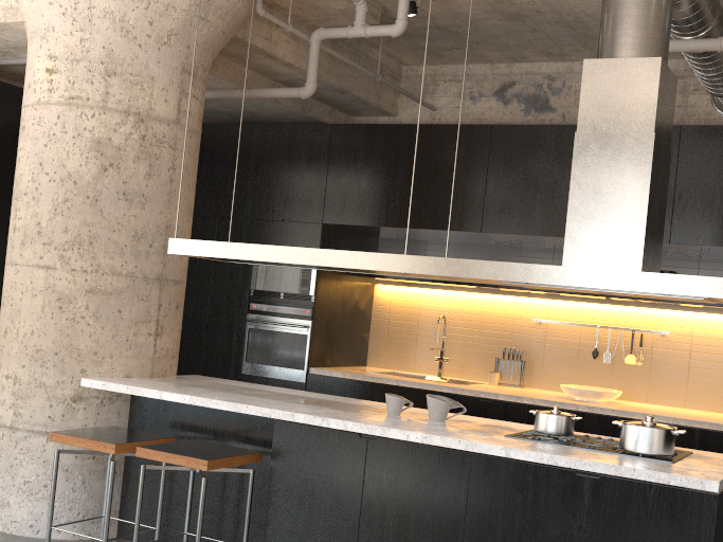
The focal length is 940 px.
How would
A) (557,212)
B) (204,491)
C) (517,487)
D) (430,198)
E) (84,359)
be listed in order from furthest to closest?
(430,198), (557,212), (84,359), (204,491), (517,487)

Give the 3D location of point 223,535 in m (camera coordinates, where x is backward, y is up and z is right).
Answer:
(-5.27, -1.48, -0.77)

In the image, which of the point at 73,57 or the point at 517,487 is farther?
the point at 73,57

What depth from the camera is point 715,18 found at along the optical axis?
548 cm

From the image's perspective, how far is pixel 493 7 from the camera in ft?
22.8

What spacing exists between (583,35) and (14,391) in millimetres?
4851

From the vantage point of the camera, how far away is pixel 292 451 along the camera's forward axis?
469cm

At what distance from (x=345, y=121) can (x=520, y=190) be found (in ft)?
8.18

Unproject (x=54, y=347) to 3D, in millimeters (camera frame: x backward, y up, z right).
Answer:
(-5546, -445, -1763)

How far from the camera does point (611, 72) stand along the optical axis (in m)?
4.34

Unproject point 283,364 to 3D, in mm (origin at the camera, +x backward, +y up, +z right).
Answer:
(-8066, -801, -665)

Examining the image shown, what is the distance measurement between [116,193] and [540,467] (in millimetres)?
3004

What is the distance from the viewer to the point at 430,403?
15.9 ft

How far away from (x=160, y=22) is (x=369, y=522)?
317 centimetres

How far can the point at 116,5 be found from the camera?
5.56 meters

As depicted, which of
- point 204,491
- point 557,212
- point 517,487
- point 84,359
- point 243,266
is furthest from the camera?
point 243,266

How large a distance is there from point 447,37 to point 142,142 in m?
3.16

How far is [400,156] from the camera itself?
766cm

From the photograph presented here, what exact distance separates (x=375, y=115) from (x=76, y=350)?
170 inches

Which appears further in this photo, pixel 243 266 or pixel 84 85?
pixel 243 266

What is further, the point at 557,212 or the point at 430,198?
the point at 430,198

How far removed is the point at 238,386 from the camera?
18.9ft

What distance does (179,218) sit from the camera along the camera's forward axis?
592 centimetres
